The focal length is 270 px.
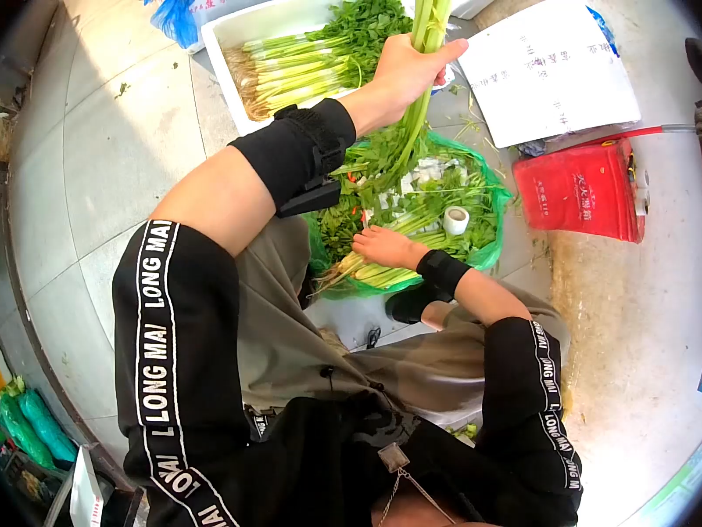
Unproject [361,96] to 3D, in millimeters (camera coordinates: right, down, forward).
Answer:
(9, -145, 202)

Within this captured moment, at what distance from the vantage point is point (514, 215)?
94.0 cm

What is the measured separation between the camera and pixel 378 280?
0.65 metres

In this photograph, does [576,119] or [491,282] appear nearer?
[491,282]

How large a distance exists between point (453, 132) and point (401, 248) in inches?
23.02

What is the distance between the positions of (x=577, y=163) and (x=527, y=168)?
24.5cm

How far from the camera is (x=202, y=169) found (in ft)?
0.51

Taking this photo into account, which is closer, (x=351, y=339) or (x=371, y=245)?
(x=371, y=245)

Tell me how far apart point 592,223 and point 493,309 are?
2.252 ft

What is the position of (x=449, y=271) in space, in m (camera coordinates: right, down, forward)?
(0.168, 0.014, 0.436)

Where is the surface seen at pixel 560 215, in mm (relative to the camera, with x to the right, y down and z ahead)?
(781, -180, 767)

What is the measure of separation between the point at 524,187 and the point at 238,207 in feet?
3.61

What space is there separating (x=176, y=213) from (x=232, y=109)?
483 millimetres

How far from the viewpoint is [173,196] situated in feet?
0.49

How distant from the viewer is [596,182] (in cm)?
54.6

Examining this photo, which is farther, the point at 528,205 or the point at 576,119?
the point at 528,205

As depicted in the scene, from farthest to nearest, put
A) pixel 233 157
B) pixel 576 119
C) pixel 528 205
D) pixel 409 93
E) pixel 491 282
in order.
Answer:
pixel 528 205
pixel 576 119
pixel 491 282
pixel 409 93
pixel 233 157

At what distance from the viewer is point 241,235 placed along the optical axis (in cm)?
18.6

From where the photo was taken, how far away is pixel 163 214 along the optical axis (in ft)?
0.48

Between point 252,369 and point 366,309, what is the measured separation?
21.35 inches

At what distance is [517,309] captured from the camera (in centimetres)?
33.5

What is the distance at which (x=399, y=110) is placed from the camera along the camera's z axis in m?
0.22

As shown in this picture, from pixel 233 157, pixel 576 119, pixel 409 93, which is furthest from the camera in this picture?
pixel 576 119
